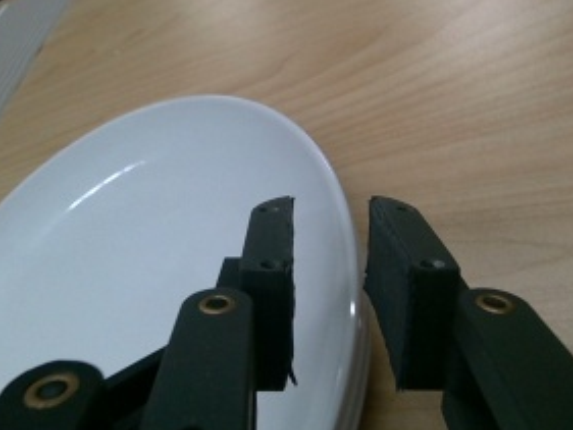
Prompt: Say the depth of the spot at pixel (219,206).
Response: 7.0 inches

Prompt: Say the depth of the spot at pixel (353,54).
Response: 8.4 inches

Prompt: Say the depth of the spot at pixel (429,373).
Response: 3.0 inches

